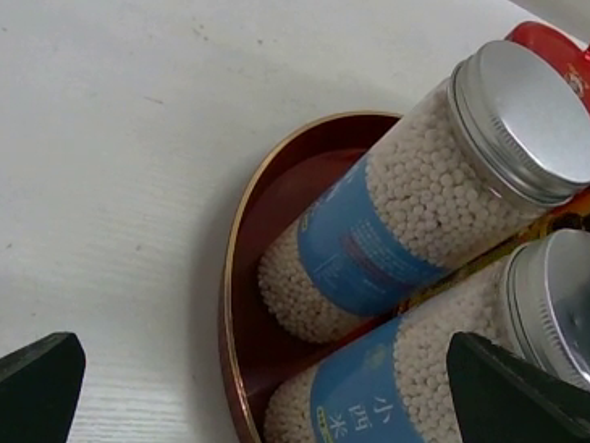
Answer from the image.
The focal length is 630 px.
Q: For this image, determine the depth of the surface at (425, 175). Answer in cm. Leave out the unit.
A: 21.5
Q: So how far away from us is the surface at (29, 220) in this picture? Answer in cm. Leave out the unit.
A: 26.0
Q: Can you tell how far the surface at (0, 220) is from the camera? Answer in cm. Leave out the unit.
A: 25.3
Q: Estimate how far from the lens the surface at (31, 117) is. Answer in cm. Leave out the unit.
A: 28.5
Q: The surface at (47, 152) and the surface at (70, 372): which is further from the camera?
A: surface at (47, 152)
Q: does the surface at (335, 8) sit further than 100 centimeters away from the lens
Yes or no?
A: No
